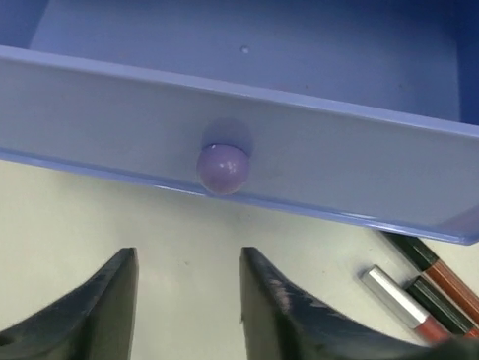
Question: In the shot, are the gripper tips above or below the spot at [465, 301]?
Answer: Above

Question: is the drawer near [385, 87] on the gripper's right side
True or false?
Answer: True

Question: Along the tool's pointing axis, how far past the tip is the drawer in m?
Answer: ~0.089 m

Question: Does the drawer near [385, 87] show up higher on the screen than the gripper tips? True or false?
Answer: True

